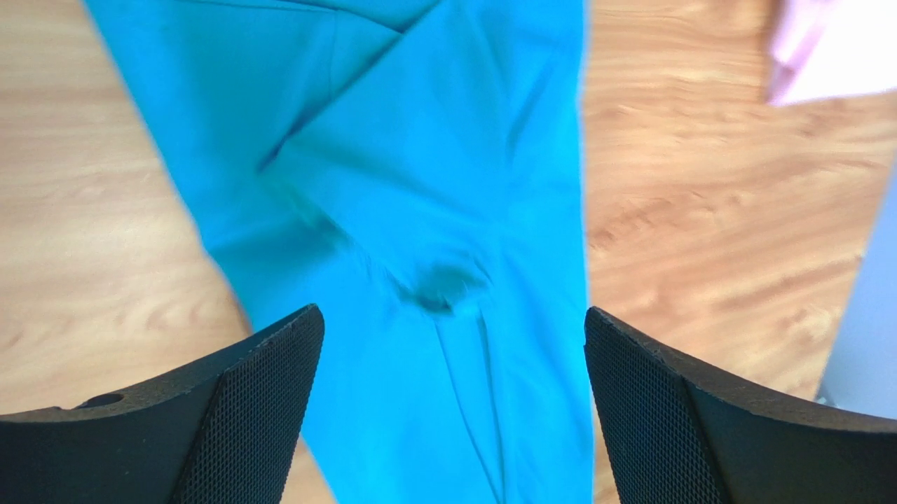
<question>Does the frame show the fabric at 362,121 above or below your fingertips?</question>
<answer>above</answer>
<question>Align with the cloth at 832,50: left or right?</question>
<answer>right</answer>
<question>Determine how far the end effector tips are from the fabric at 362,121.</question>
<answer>roughly 13.1 cm</answer>
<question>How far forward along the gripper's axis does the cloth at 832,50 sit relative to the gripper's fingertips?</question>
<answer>roughly 25.3 cm</answer>
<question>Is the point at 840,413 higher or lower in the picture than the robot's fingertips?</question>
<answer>lower</answer>
